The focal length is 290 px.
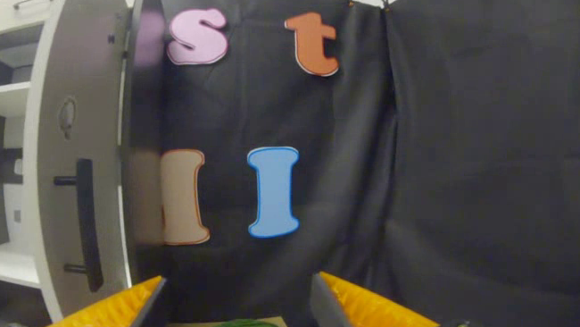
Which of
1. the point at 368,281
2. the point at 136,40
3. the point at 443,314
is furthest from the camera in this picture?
the point at 368,281

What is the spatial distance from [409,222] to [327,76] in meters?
0.625

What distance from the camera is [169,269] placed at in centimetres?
76.2

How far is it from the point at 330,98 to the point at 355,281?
29.92 inches

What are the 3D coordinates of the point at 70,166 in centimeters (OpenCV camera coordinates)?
(-22.0, 0.4, 22.7)

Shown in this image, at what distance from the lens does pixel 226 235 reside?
2.702 feet

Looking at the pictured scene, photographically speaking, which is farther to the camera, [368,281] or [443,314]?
[368,281]

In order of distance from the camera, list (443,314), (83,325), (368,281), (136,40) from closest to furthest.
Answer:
1. (83,325)
2. (136,40)
3. (443,314)
4. (368,281)

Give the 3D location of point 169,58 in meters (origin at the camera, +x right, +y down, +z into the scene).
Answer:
(-0.355, -0.366, 0.757)

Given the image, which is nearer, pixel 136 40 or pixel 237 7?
pixel 136 40

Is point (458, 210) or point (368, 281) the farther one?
point (368, 281)

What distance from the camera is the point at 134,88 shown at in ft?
1.404

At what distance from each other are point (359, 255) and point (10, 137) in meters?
1.228

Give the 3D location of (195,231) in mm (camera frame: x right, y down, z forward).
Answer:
(-273, 233, 791)

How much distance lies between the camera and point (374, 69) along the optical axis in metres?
0.986

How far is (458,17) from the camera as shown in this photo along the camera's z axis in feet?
2.403

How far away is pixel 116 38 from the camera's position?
1.171ft

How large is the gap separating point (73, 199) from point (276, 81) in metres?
0.745

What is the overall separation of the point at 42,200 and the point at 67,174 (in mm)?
58

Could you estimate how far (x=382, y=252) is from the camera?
0.998 meters

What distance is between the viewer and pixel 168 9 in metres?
0.761

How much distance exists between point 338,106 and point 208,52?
473 millimetres

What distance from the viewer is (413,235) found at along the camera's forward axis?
0.887m
